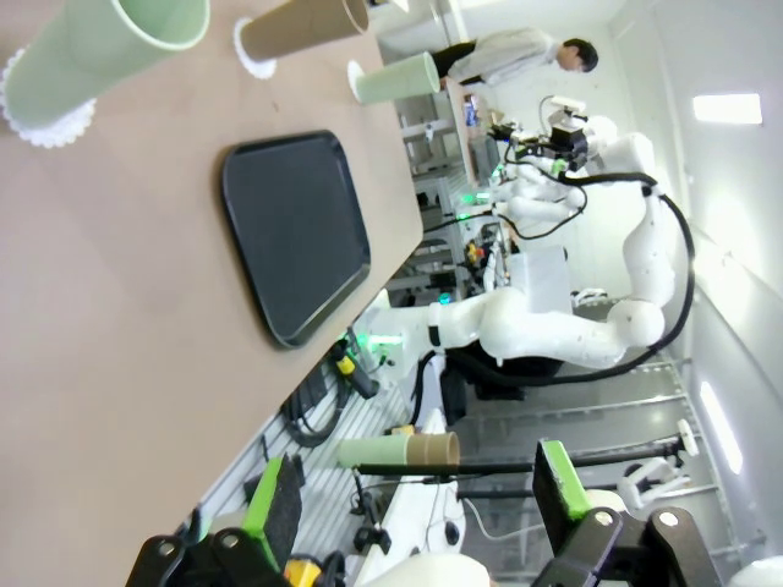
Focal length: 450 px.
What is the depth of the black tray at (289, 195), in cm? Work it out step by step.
True size ≈ 26.0 cm
Edges: (273, 140), (323, 320)
Size in the image = √((323 − 273)² + (320 − 140)²) = 187 px
Distance = focal length × true size / size in the image = 450 × 26.0 / 187 = 62.6 cm
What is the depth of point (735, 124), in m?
2.317
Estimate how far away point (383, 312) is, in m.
1.110
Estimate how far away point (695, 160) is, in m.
3.083
